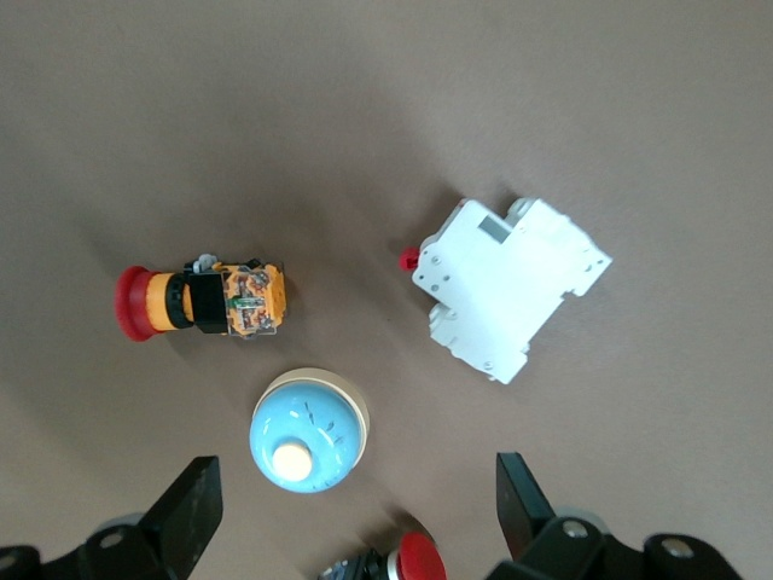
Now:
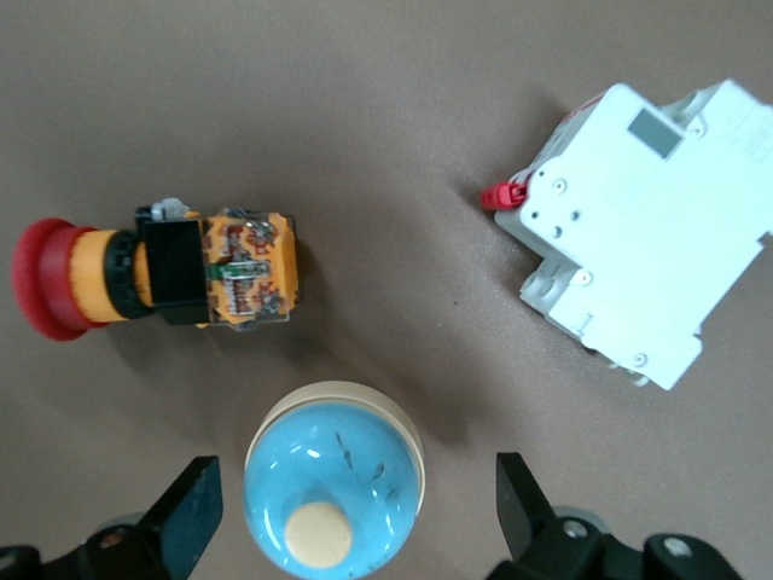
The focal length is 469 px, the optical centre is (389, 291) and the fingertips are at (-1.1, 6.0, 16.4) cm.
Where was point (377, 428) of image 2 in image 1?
[331, 399]
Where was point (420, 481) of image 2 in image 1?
[362, 433]
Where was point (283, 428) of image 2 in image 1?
[274, 398]
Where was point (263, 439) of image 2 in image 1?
[263, 403]
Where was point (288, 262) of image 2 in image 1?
[277, 295]
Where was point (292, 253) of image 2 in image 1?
[281, 286]
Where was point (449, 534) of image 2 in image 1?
[385, 469]
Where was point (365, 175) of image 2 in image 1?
[330, 235]
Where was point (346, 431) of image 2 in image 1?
[311, 401]
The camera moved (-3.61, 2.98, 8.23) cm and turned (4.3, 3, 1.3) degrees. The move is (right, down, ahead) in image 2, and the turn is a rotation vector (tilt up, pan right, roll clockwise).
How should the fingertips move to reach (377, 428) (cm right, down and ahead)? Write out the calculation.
In image 1: (331, 399)
Lens distortion: small
With the camera's turn undone = (331, 399) rotated by (-4.3, -3, -1.3) degrees = (307, 439)
Disparity in x = 307 − 377 = -70 px
Pixels from centre = 307 − 389 = -82 px
Depth = (focal length × move right − pixels from centre × move ahead) / disparity = (469 × (-3.61) − (-82) × 8.23) / (-70) = (-1693.09 − (-674.86)) / (-70) = -1018.23 / (-70) = 14.5 cm
Right of the camera = (x − centre x) × depth / focal length = (377 − 389) × 14.5 / 469 = -0.4 cm
Down from the camera = (y − centre y) × depth / focal length = (428 − 291) × 14.5 / 469 = 4.2 cm
Offset = (right, down, depth) − fingertips = (-0.4, 4.2, 14.5) − (-1.1, 6.0, 16.4) = (0.7, -1.8, -1.9) cm
Between the fingers? no
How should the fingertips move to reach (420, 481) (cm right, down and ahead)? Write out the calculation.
In image 1: (362, 433)
Lens distortion: small
With the camera's turn undone = (362, 433) rotated by (-4.3, -3, -1.3) degrees = (340, 474)
Disparity in x = 340 − 420 = -80 px
Pixels from centre = 340 − 389 = -49 px
Depth = (focal length × move right − pixels from centre × move ahead) / disparity = (469 × (-3.61) − (-49) × 8.23) / (-80) = (-1693.09 − (-403.27)) / (-80) = -1289.82 / (-80) = 16.1 cm
Right of the camera = (x − centre x) × depth / focal length = (420 − 389) × 16.1 / 469 = 1.1 cm
Down from the camera = (y − centre y) × depth / focal length = (481 − 291) × 16.1 / 469 = 6.5 cm
Offset = (right, down, depth) − fingertips = (1.1, 6.5, 16.1) − (-1.1, 6.0, 16.4) = (2.2, 0.5, -0.3) cm
Between the fingers? maybe
